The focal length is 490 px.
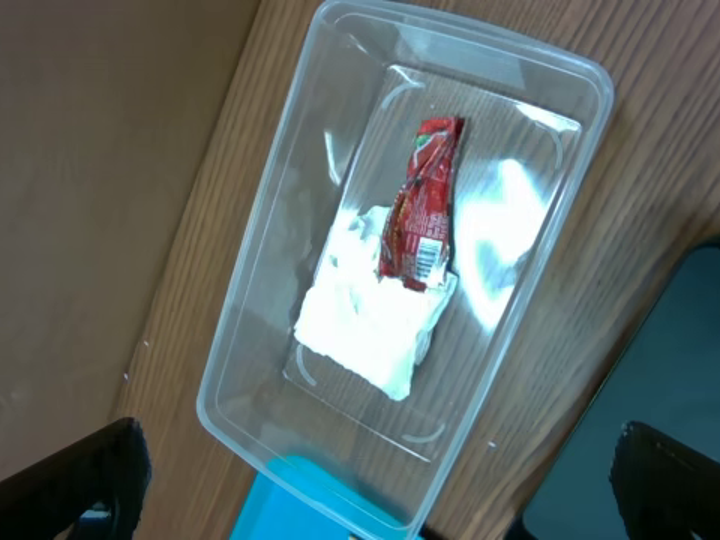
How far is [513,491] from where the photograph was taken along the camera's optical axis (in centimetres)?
37.4

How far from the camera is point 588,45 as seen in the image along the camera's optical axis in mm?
326

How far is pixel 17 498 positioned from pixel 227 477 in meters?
0.474

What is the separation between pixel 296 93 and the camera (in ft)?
1.026

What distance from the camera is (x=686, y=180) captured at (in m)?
0.310

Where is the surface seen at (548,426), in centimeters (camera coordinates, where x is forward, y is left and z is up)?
(35.9, -14.1, -11.8)

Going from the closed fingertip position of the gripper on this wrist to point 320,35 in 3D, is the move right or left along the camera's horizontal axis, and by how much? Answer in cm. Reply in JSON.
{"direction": "left", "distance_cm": 2.8}

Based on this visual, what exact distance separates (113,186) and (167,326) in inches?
6.50

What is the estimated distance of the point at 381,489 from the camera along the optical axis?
0.421 meters

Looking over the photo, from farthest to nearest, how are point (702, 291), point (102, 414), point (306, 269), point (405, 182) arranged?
point (102, 414) > point (306, 269) > point (405, 182) > point (702, 291)

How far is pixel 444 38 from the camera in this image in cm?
29.2

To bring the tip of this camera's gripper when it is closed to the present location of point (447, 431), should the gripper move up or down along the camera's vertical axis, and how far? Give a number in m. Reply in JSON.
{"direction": "down", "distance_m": 0.096}

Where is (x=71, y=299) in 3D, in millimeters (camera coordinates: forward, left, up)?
(429, 250, -25)

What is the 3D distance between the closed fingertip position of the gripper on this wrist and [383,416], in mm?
334

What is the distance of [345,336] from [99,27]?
287 millimetres

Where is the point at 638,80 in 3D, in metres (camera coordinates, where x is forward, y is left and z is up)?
(0.316, -0.186, 0.127)

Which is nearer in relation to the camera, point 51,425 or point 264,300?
point 264,300

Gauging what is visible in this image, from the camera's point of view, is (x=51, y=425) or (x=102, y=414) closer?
(x=51, y=425)

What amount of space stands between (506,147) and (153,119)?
284 millimetres

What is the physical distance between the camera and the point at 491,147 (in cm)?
35.8

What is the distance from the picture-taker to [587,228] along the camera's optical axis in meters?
0.337

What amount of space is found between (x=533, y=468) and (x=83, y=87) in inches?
16.91

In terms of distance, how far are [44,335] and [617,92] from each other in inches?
19.26

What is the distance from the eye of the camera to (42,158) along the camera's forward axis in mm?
345

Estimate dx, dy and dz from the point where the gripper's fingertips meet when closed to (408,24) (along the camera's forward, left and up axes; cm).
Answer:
(19.4, -2.6, 18.2)

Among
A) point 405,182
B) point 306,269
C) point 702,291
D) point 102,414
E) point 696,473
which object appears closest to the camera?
point 696,473

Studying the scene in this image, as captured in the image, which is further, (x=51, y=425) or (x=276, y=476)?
(x=51, y=425)
